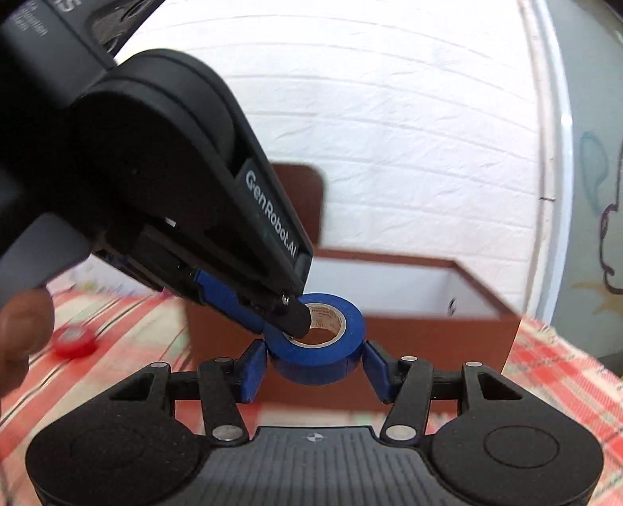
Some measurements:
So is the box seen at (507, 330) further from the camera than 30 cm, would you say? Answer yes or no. No
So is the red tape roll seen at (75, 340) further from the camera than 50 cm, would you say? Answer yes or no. No
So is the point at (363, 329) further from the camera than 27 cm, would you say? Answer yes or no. No
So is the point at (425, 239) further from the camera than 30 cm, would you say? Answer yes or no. Yes
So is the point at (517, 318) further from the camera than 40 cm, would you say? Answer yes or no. No
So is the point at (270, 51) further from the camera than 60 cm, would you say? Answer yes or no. No
